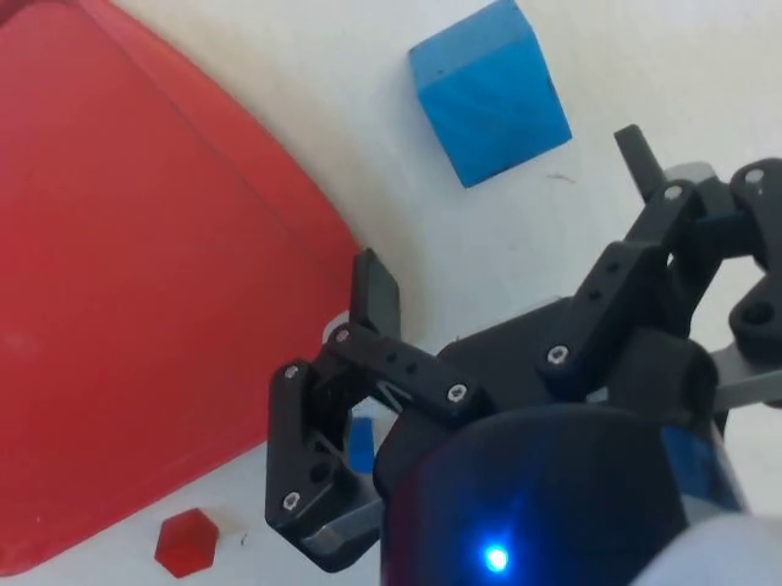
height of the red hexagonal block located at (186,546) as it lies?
1.2 inches.

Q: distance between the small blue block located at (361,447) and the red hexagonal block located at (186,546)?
5.8 inches.

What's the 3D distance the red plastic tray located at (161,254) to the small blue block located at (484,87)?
7.5 inches.

